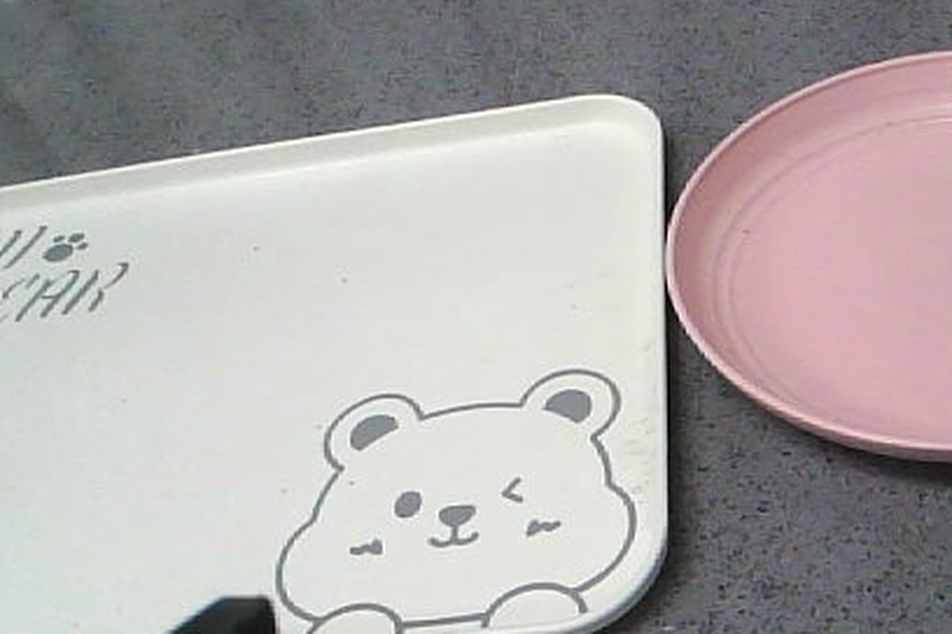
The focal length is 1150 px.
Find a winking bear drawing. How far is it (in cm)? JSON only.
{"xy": [486, 513], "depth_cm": 37.4}
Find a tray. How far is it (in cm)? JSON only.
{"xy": [339, 376], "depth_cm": 43.2}
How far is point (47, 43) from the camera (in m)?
0.684
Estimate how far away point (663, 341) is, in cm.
39.7
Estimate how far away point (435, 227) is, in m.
0.481
